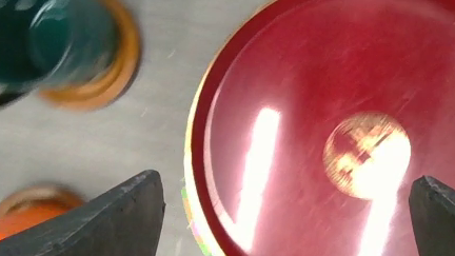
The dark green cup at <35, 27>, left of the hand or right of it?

left

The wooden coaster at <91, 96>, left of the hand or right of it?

left

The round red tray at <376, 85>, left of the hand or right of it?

right

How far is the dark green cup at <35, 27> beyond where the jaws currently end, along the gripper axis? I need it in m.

0.226 m

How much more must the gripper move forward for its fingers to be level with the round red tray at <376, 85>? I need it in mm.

196 mm

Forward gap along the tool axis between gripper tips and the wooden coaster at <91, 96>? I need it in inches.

7.6 in

